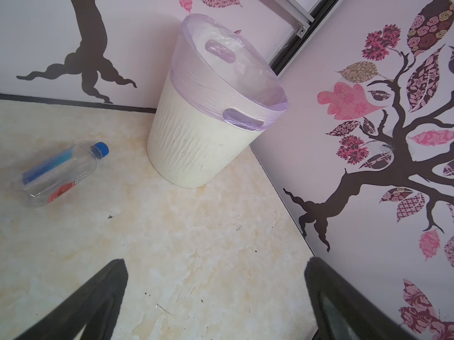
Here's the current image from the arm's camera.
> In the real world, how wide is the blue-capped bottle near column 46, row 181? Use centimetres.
6.6 cm.
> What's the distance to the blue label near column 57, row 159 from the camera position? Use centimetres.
36.1 cm.
